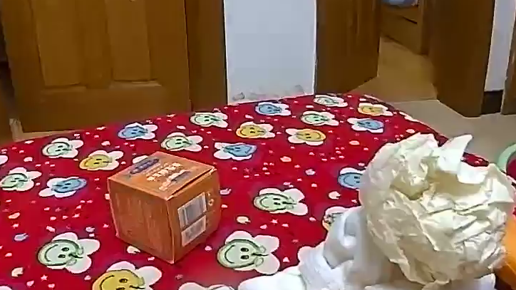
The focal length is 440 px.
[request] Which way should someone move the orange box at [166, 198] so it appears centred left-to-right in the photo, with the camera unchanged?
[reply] right
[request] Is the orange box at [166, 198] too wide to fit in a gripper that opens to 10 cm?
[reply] no
